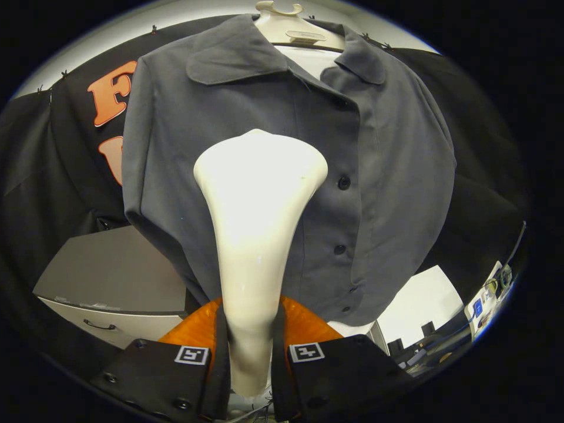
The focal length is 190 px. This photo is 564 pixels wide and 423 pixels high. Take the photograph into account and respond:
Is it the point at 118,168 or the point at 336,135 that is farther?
the point at 118,168

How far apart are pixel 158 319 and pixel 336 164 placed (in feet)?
1.146

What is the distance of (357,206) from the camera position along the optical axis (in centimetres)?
21.6

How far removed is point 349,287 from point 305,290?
83 mm

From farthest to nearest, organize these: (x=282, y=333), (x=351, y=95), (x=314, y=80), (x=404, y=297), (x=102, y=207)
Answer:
(x=102, y=207)
(x=404, y=297)
(x=351, y=95)
(x=314, y=80)
(x=282, y=333)

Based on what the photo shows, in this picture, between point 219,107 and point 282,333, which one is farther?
point 219,107

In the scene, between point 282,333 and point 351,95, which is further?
point 351,95

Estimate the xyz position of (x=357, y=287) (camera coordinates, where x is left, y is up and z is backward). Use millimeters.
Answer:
(-136, -147, -292)

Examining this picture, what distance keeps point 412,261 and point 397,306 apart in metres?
0.523

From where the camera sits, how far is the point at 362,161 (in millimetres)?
200

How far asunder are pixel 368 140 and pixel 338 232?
0.430 feet

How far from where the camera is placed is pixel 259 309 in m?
0.097

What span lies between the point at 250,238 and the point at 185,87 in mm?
173

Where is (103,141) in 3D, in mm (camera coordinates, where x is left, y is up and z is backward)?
(810, 406, -547)

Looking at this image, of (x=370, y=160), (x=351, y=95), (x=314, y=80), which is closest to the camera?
(x=314, y=80)

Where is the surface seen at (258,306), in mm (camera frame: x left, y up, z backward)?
(11, -62, -97)

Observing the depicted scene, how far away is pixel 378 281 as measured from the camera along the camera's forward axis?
29.7 cm

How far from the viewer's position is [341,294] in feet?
0.959

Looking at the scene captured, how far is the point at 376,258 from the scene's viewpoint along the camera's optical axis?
26.9cm

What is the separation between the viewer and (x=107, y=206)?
29.48 inches

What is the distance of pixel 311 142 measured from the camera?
177 millimetres

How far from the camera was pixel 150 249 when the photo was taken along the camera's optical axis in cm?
32.6

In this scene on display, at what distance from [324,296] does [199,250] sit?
8.71 inches
